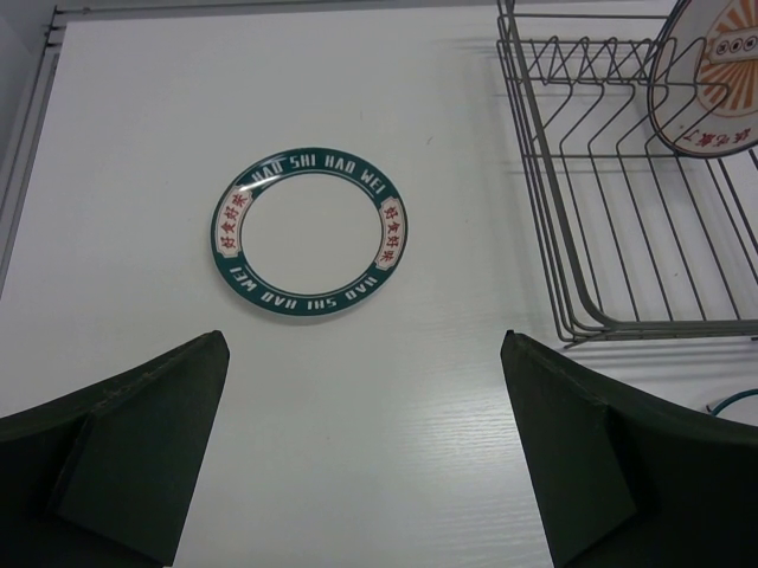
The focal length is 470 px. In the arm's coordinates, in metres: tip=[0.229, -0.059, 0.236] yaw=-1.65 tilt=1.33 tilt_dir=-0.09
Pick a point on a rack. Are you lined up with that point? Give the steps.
Rack: at (646, 236)
Going straight down, the gripper lands at: (361, 442)
Offset right in the picture ≈ 0.272 m
Offset up in the picture ≈ 0.188 m
Picture right, in the arm's axes = (cos(yaw), sin(yaw)) = (cos(-1.65), sin(-1.65)) = (-0.079, -0.997)
Picture up, in the arm's axes = (-sin(yaw), cos(yaw)) = (0.997, -0.079)
Move = offset right × picture right + offset up × picture up = 0.272 × (-0.079, -0.997) + 0.188 × (0.997, -0.079) = (0.166, -0.286) m
New position = tip + move = (0.229, -0.059) + (0.166, -0.286) = (0.395, -0.345) m
Distance to move = √(0.166² + (-0.286)²) = 0.331 m
Lined up (within 0.02 m)? 0.331 ≥ 0.02, so no
